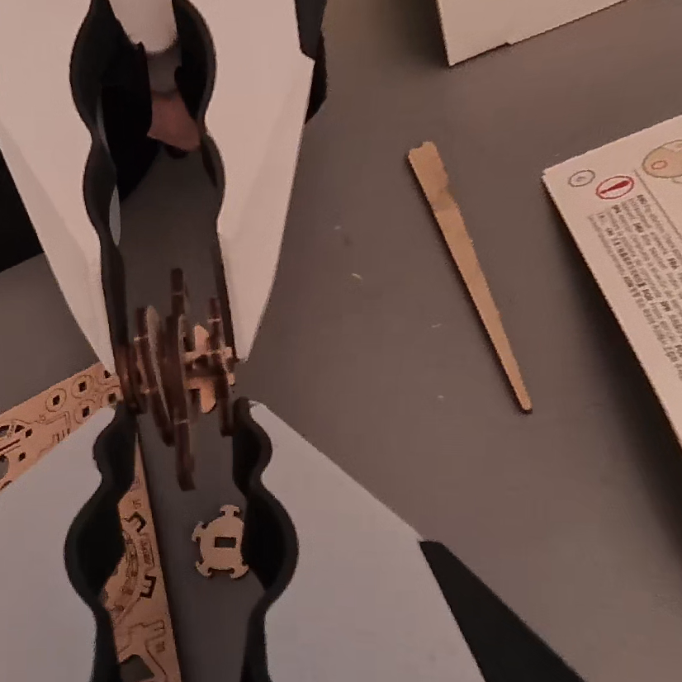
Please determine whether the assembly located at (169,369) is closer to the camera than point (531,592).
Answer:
Yes.
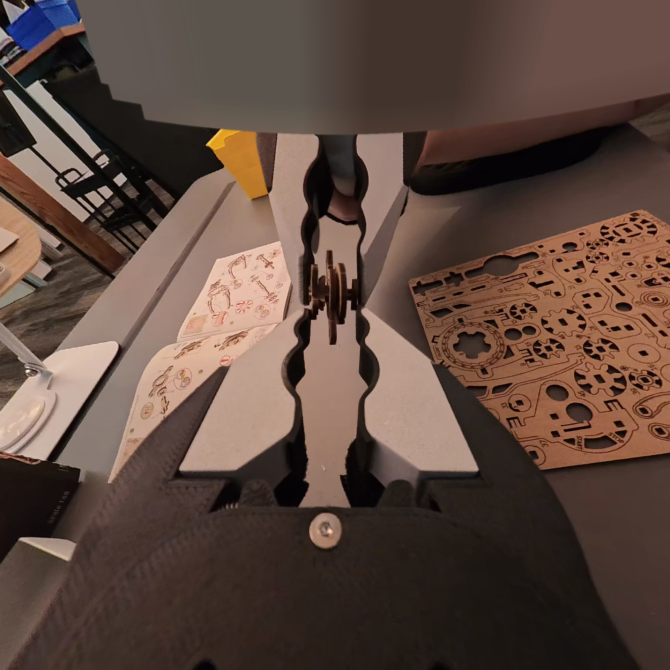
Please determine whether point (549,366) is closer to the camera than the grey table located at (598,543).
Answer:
No.
